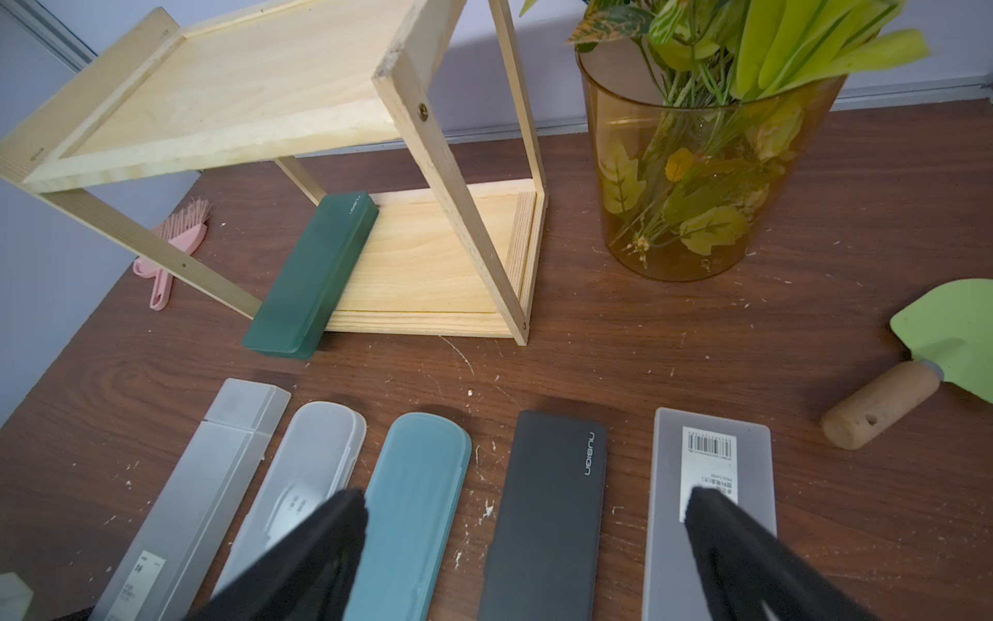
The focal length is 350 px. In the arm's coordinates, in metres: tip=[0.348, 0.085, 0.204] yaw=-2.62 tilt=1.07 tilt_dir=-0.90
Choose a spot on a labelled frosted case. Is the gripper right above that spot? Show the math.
Labelled frosted case: pixel (315, 458)
Where the gripper would land: (575, 538)
Offset right in the image ≈ -0.231 m
Offset up in the image ≈ 0.060 m
Image right, in the arm's axes = (cos(yaw), sin(yaw)) = (cos(-2.62), sin(-2.62)) = (-0.867, -0.498)
Image up, in the arm's axes = (-sin(yaw), cos(yaw)) = (0.498, -0.867)
Move = offset right × image right + offset up × image up = -0.231 × (-0.867, -0.498) + 0.060 × (0.498, -0.867) = (0.230, 0.063) m
Target = tip + move = (0.348, 0.085) + (0.230, 0.063) = (0.578, 0.148) m
Length of the move = √(0.230² + 0.063²) = 0.238 m
Lined up (within 0.02 m)? 0.238 ≥ 0.02, so no
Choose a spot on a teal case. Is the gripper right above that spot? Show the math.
Teal case: pixel (287, 326)
Where the gripper would land: (575, 538)
Offset right in the image ≈ -0.283 m
Offset up in the image ≈ 0.180 m
Image right, in the arm's axes = (cos(yaw), sin(yaw)) = (cos(-2.62), sin(-2.62)) = (-0.867, -0.498)
Image up, in the arm's axes = (-sin(yaw), cos(yaw)) = (0.498, -0.867)
Move = offset right × image right + offset up × image up = -0.283 × (-0.867, -0.498) + 0.180 × (0.498, -0.867) = (0.335, -0.015) m
Target = tip + move = (0.348, 0.085) + (0.335, -0.015) = (0.683, 0.070) m
Length of the move = √(0.335² + (-0.015)²) = 0.335 m
Lined up (within 0.02 m)? 0.335 ≥ 0.02, so no
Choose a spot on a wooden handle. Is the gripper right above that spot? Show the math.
Wooden handle: pixel (894, 393)
Where the gripper would land: (575, 538)
Offset right in the image ≈ 0.209 m
Offset up in the image ≈ 0.071 m
Image right, in the arm's axes = (cos(yaw), sin(yaw)) = (cos(-2.62), sin(-2.62)) = (-0.867, -0.498)
Image up, in the arm's axes = (-sin(yaw), cos(yaw)) = (0.498, -0.867)
Move = offset right × image right + offset up × image up = 0.209 × (-0.867, -0.498) + 0.071 × (0.498, -0.867) = (-0.146, -0.166) m
Target = tip + move = (0.348, 0.085) + (-0.146, -0.166) = (0.202, -0.081) m
Length of the move = √((-0.146)² + (-0.166)²) = 0.221 m
Lined up (within 0.02 m)? 0.221 ≥ 0.02, so no
